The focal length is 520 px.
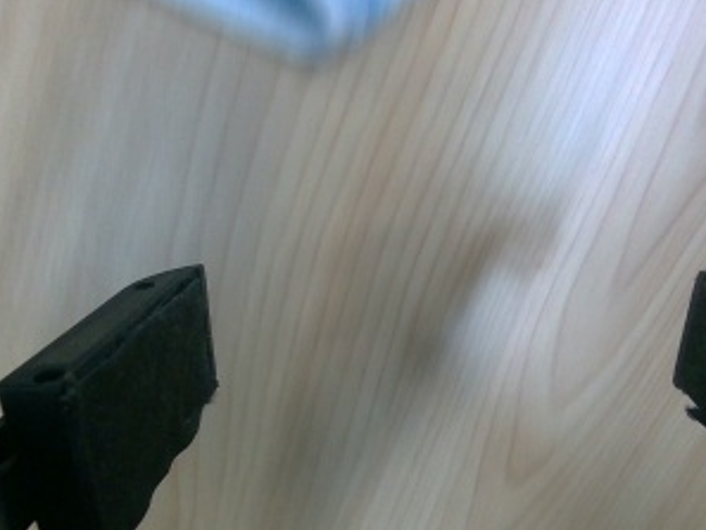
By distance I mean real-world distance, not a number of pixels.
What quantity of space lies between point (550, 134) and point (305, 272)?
7.7 cm

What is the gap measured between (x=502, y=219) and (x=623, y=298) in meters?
0.043

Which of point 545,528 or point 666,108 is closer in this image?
point 666,108

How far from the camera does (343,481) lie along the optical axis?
0.538 feet

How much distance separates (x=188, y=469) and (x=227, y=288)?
0.199 feet

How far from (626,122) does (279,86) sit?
9.3 cm

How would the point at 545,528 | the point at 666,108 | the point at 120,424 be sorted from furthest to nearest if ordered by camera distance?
the point at 545,528 → the point at 666,108 → the point at 120,424

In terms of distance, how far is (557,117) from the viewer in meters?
0.134

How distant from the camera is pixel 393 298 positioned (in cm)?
14.9

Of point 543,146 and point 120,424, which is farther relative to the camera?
point 543,146

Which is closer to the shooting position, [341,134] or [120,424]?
[120,424]

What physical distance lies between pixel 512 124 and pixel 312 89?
0.177ft

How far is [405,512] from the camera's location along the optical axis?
6.51 inches

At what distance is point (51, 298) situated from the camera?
158mm

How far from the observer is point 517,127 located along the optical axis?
0.445ft

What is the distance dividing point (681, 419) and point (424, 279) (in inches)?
3.68

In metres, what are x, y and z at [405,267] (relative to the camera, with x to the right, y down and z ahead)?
(0.015, 0.001, 0.146)

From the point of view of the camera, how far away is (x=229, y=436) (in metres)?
0.162

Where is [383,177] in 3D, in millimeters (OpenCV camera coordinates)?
(9, -24, 141)

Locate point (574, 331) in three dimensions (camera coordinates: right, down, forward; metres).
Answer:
(0.065, 0.020, 0.147)

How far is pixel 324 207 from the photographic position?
0.145 meters

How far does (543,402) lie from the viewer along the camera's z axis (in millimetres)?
153

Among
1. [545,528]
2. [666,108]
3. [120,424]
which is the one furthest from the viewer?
[545,528]
